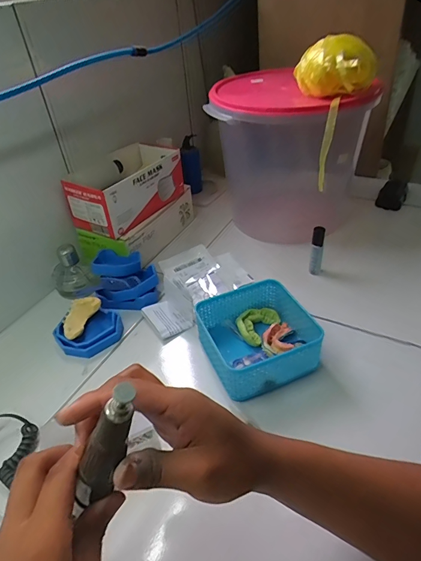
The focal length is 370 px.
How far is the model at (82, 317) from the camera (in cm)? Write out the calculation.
Opposite edges: (95, 296), (65, 337)
True size ≈ 7.6 cm
Size in pixels = √((95 − 65)² + (337 − 296)²) = 51 px
Distance from the camera = focal length × true size / size in pixels = 370 × 7.6 / 51 = 55.1 cm
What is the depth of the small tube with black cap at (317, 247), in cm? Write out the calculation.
Opposite edges: (319, 226), (313, 275)
True size ≈ 8.1 cm
Size in pixels = √((319 − 313)² + (275 − 226)²) = 49 px
Distance from the camera = focal length × true size / size in pixels = 370 × 8.1 / 49 = 61.2 cm
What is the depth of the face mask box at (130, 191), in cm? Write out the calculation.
Opposite edges: (71, 219), (181, 159)
True size ≈ 22.6 cm
Size in pixels = √((181 − 71)² + (219 − 159)²) = 125 px
Distance from the camera = focal length × true size / size in pixels = 370 × 22.6 / 125 = 66.9 cm
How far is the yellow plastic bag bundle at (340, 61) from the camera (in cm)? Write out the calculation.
Opposite edges: (294, 68), (377, 67)
True size ≈ 12.1 cm
Size in pixels = √((377 − 294)² + (68 − 67)²) = 83 px
Distance from the camera = focal length × true size / size in pixels = 370 × 12.1 / 83 = 53.9 cm
